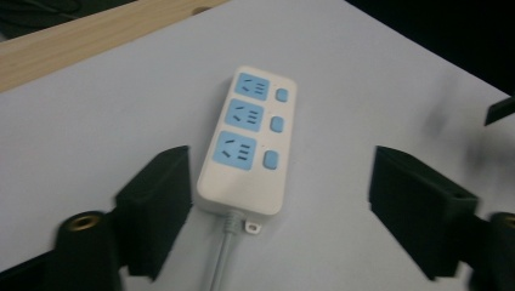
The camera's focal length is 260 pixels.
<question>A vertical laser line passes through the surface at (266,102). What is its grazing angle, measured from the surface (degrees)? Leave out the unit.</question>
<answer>88</answer>
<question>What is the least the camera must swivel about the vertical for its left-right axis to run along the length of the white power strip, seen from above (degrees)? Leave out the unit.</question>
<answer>80</answer>
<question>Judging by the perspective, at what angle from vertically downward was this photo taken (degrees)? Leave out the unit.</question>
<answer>36</answer>
